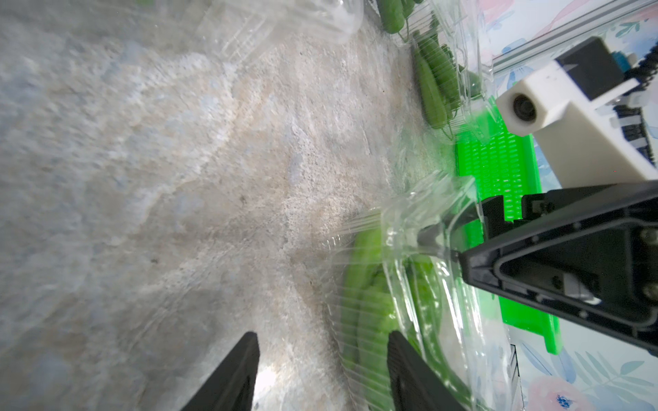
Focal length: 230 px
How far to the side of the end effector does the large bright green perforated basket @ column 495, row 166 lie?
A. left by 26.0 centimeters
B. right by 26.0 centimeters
B.

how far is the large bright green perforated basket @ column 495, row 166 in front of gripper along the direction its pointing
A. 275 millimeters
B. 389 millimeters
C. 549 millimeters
A.

